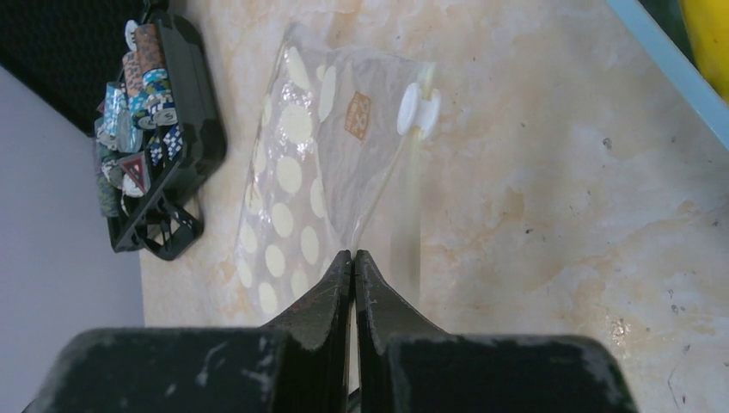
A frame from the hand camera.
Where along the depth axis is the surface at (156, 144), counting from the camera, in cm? About 45.5 cm
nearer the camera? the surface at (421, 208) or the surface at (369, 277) The surface at (369, 277)
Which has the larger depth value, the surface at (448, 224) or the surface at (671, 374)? The surface at (448, 224)
